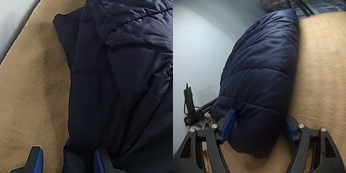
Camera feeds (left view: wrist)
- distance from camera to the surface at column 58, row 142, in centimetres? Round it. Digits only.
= 13
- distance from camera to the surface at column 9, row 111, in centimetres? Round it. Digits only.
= 14
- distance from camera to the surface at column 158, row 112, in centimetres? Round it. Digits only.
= 11
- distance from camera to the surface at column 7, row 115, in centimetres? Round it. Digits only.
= 14
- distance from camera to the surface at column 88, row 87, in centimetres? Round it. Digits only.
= 13
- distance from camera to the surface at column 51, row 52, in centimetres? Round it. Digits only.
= 17
